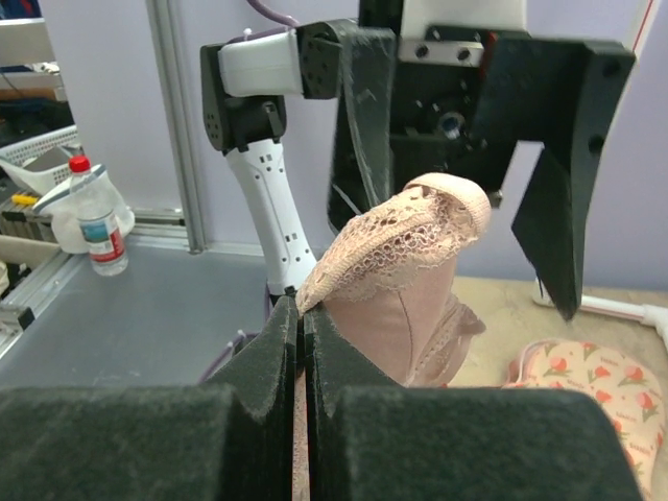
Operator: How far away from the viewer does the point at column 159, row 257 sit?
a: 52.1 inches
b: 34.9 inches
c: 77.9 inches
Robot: b
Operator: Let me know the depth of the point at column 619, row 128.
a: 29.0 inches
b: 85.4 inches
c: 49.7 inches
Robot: a
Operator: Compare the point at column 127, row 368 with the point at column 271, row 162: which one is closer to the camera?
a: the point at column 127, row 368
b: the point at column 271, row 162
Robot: b
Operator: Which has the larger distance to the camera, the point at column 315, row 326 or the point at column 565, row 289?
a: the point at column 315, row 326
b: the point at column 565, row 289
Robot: b
